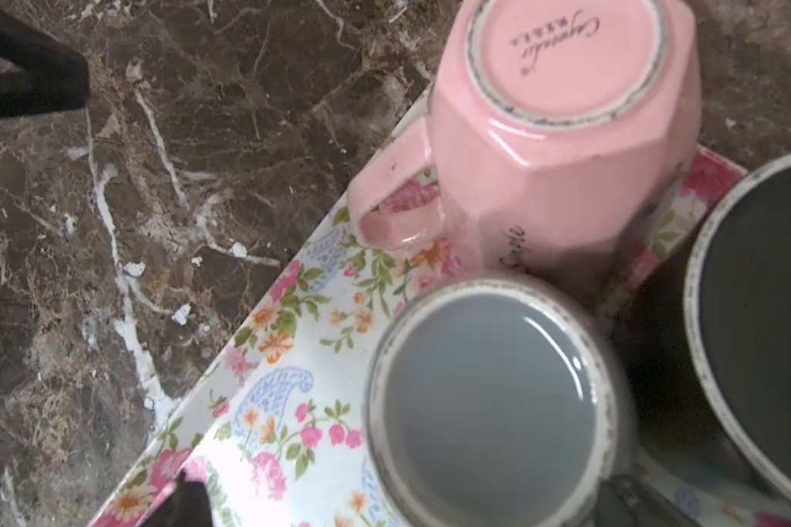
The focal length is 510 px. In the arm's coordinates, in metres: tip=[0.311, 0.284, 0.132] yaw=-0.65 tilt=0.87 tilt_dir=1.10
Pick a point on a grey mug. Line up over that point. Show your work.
Grey mug: at (493, 424)
Spot straight below the gripper: (417, 495)
Gap right in the picture: about 0.017 m
Gap up in the picture: about 0.013 m
Picture right, in the arm's axes = (cos(yaw), sin(yaw)) = (cos(-0.65), sin(-0.65)) = (0.796, -0.605)
Picture up, in the arm's axes = (-sin(yaw), cos(yaw)) = (0.605, 0.796)
Move = gap right * picture right + gap up * picture up = 0.017 * (0.796, -0.605) + 0.013 * (0.605, 0.796) = (0.021, 0.000) m
Target = tip + move = (0.311, 0.284) + (0.021, 0.000) = (0.332, 0.284) m
Length of the move = sqrt(0.021^2 + 0.000^2) = 0.021 m
Lined up before the move (within 0.02 m)? 0.021 >= 0.02, so no
